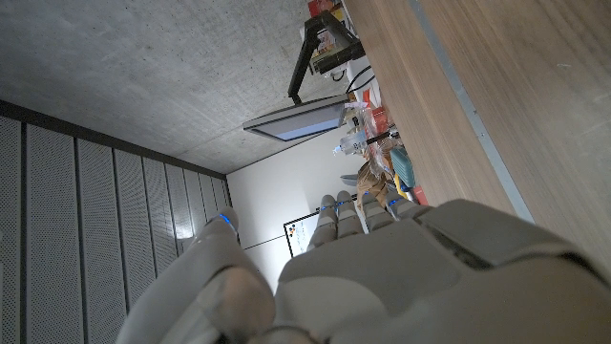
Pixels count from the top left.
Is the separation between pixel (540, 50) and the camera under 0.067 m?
nope

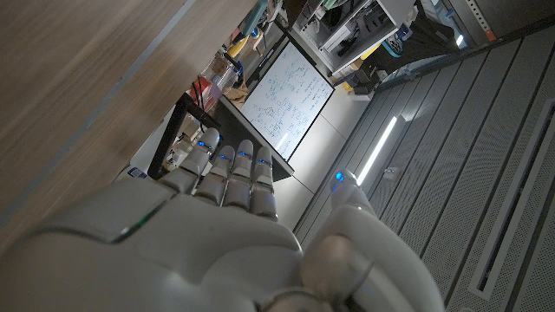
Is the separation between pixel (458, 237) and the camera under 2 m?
yep

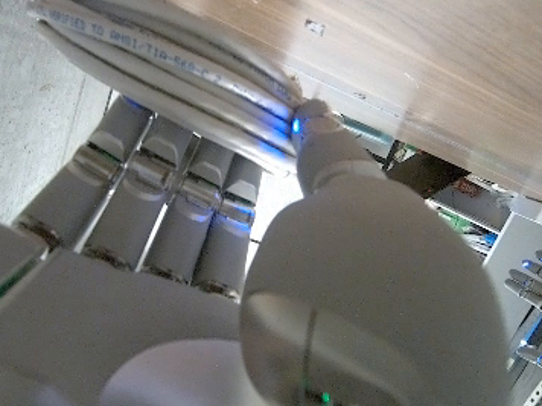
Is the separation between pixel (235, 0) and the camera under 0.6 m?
yep

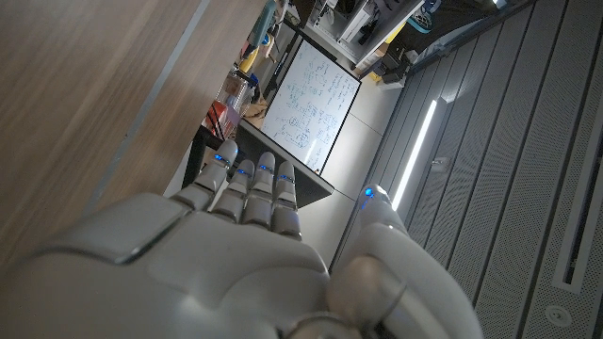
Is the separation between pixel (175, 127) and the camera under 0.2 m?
nope

